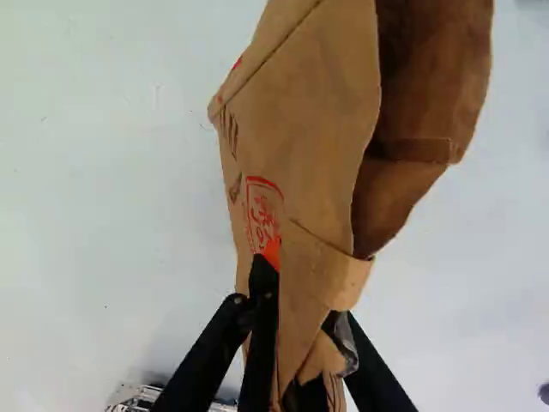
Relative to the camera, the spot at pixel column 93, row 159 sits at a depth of 43.8 centimetres.
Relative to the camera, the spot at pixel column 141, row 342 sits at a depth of 56.0 centimetres.
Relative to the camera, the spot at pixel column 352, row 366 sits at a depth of 9.4 centimetres.
